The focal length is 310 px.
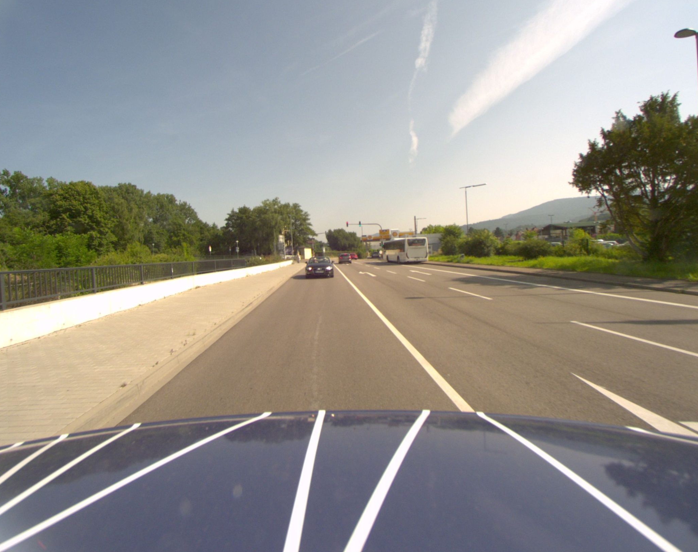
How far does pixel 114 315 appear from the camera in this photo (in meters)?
8.04

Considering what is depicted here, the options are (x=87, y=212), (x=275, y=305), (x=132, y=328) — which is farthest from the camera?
(x=87, y=212)

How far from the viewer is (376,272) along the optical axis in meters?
23.4

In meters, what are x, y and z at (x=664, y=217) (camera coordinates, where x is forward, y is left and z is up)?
(14.74, -13.72, 2.64)

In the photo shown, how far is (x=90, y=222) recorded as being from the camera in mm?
54544

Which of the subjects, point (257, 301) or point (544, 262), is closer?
point (257, 301)

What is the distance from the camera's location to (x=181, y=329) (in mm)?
6634

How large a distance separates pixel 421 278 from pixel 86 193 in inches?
2735

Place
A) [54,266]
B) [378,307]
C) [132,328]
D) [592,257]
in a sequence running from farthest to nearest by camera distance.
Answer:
[592,257] > [54,266] > [378,307] > [132,328]

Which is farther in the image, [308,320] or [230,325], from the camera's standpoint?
[308,320]

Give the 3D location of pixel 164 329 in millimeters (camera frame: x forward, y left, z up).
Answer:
(6574, 4138, -1190)

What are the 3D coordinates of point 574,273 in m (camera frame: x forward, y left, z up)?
(16.48, -11.08, 0.15)

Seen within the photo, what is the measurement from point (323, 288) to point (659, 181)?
52.7 feet

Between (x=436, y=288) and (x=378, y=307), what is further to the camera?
(x=436, y=288)

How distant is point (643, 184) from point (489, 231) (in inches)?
728

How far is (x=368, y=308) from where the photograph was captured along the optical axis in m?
9.37

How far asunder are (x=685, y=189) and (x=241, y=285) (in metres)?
19.6

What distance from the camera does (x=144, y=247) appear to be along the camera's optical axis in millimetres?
30078

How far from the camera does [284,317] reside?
327 inches

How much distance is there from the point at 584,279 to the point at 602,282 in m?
1.23

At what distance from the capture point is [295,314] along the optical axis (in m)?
8.66

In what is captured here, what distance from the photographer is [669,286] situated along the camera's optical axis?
11.5 m

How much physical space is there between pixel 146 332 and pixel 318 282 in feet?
37.5
